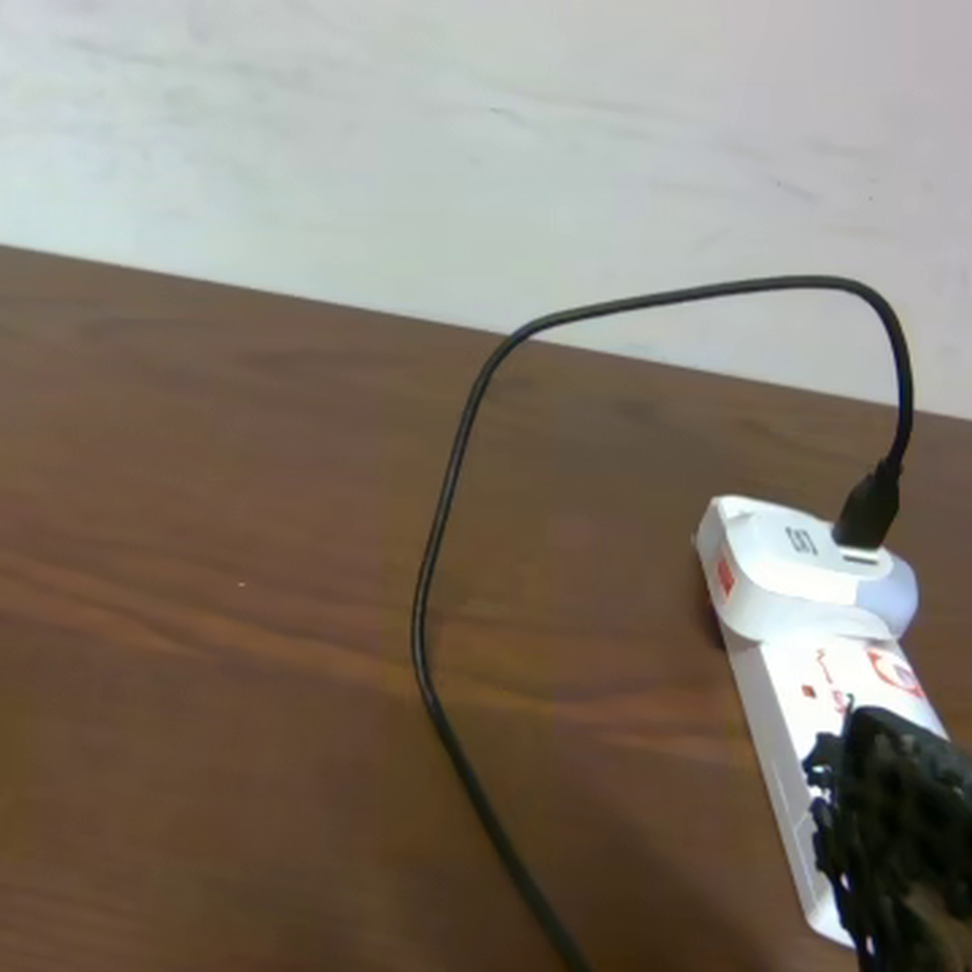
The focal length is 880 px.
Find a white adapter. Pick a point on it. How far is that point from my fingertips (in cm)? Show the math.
Where the fingertips would meet: at (370, 802), depth ~ 9.5 cm
White adapter: at (816, 598), depth ~ 31.8 cm
Ahead = object depth - fingertip depth = 31.8 - 9.5 = 22.3 cm
Right of the fingertips ~ 16.2 cm
Down from the fingertips ~ 0.8 cm
Total distance = sqrt(ahead**2 + right**2 + down**2) = sqrt(22.3**2 + 16.2**2 + 0.8**2) = 27.6 cm
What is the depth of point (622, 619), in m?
0.357
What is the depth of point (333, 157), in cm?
56.7
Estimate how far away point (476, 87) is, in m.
0.538
